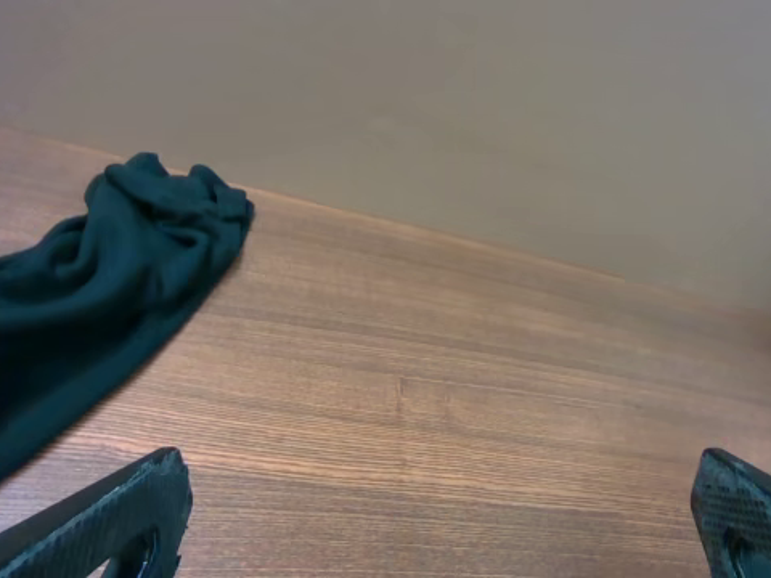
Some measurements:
From the tips of the fingers, how far is it to the black garment at x=57, y=313?
(A) 0.277 m (B) 0.579 m
Answer: (A) 0.277 m
